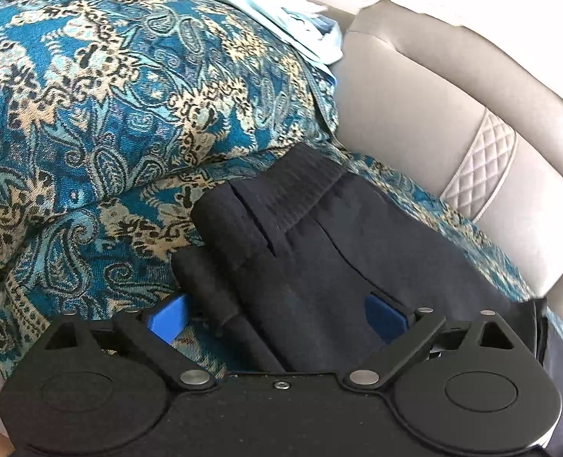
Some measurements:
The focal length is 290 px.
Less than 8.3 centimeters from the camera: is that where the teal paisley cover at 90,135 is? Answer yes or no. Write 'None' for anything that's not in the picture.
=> No.
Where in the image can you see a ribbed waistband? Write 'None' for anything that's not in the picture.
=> 301,178
